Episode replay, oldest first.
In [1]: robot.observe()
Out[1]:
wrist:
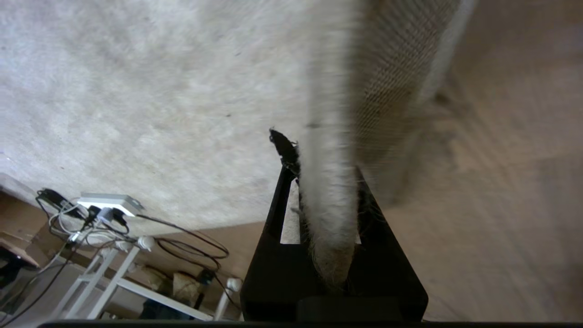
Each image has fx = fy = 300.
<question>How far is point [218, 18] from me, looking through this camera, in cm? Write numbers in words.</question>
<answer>Thirty centimetres.</answer>
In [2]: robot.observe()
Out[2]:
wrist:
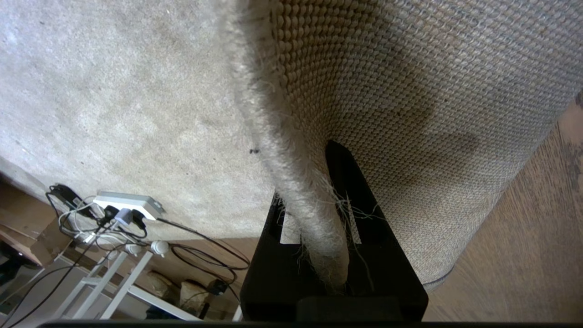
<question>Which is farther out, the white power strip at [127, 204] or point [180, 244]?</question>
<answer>Point [180, 244].</answer>
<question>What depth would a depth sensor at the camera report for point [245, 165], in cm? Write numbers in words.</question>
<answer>Fifty centimetres.</answer>
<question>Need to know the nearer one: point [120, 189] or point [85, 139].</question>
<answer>Point [85, 139].</answer>
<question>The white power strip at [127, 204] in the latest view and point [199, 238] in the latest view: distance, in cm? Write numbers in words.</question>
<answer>Twenty-two centimetres.</answer>
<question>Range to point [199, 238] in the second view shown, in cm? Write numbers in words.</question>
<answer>Eighty-nine centimetres.</answer>
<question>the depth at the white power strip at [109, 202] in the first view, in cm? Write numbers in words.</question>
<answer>Eighty-four centimetres.</answer>
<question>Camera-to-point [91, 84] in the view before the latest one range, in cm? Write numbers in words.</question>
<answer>Forty-seven centimetres.</answer>
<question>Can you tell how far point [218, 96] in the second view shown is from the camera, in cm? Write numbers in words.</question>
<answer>Thirty-nine centimetres.</answer>
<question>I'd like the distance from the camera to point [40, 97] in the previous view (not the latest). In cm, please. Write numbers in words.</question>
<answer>Fifty-four centimetres.</answer>
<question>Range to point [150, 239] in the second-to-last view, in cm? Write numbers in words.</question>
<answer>One hundred sixteen centimetres.</answer>
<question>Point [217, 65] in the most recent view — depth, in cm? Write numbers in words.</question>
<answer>Thirty-five centimetres.</answer>
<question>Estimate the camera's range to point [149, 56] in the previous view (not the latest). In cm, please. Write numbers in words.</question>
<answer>Thirty-eight centimetres.</answer>
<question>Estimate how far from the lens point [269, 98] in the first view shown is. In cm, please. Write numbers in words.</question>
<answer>Thirty-seven centimetres.</answer>
